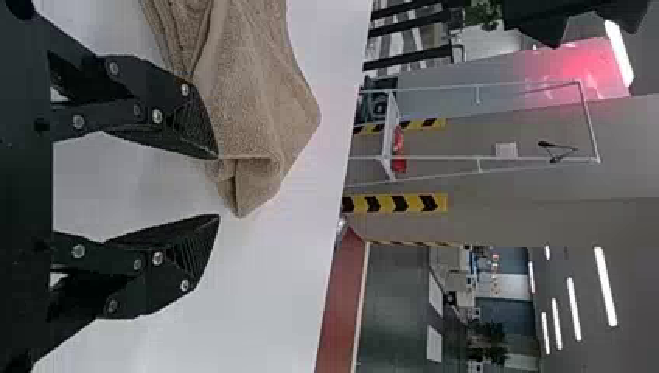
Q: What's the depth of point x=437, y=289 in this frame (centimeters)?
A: 723.5 centimeters
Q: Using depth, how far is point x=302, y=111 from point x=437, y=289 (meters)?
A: 7.576 meters
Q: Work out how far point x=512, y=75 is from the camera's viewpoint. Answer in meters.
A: 2.419 meters
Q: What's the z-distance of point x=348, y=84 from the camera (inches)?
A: 24.5 inches
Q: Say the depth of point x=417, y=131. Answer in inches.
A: 96.9 inches
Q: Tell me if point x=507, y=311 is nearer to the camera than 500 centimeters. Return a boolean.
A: false
